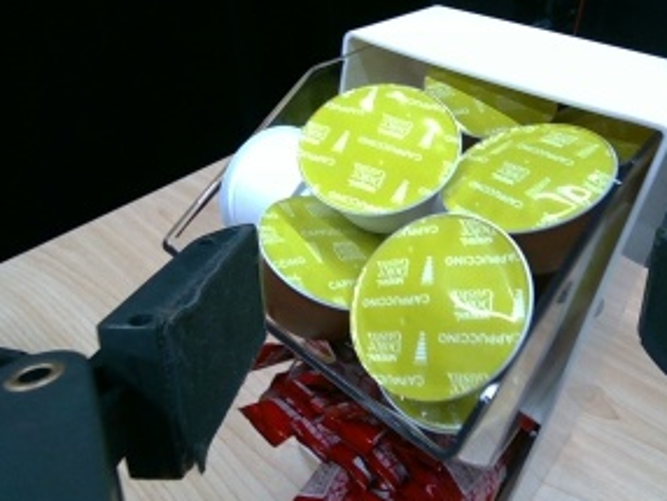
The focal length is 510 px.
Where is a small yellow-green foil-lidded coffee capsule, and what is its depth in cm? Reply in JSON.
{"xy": [441, 301], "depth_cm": 13.7}
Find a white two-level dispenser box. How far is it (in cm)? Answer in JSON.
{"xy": [649, 92], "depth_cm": 17.4}
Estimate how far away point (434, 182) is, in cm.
15.6
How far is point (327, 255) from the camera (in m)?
0.162
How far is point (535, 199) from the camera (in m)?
0.144
